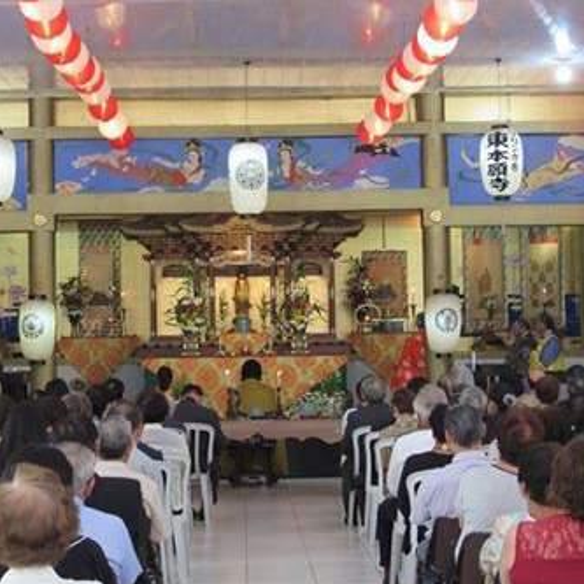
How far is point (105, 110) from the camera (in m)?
10.08
